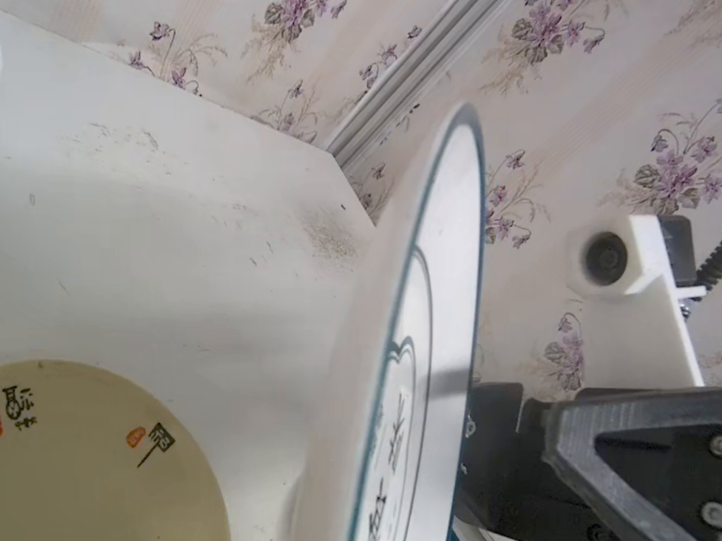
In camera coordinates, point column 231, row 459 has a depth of 0.307 m.
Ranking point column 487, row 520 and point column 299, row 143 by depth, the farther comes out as point column 299, row 143.
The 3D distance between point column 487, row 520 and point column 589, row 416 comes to 0.104 m.
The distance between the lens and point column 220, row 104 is 0.657 m.
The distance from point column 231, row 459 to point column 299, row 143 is 0.483 m.
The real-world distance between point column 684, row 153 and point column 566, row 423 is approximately 0.596 m.
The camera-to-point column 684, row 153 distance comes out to 0.659 m.
